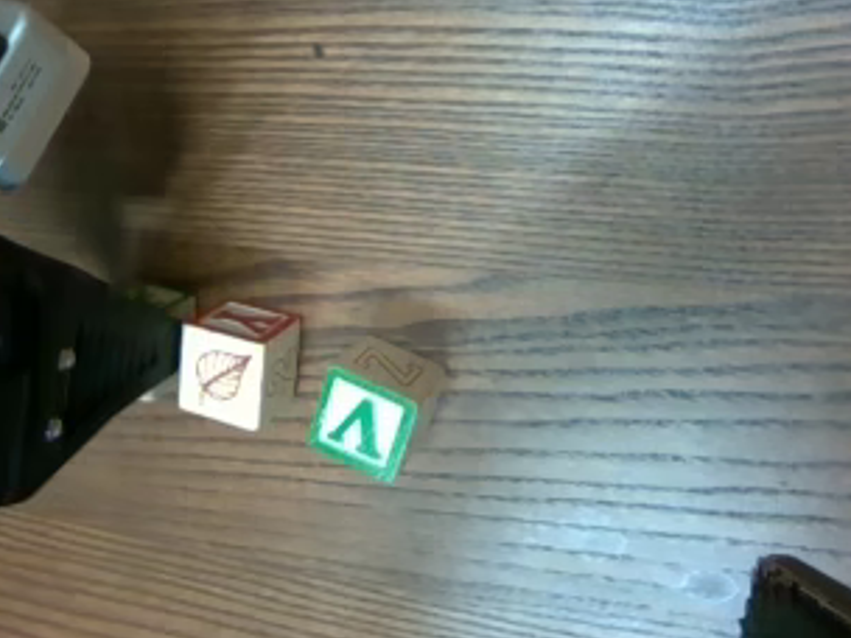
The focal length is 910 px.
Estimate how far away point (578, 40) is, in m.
0.25
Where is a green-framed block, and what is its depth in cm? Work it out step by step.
Location: (365, 418)
Edges: (319, 406), (406, 444)
Size in pixels = √((406 − 319)² + (444 − 406)²) = 95 px
Real size ≈ 2.9 cm
Distance from the camera = focal length × real size ÷ size in pixels = 910 × 2.9 ÷ 95 = 27.8 cm
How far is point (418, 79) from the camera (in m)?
0.27
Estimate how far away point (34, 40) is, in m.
0.22
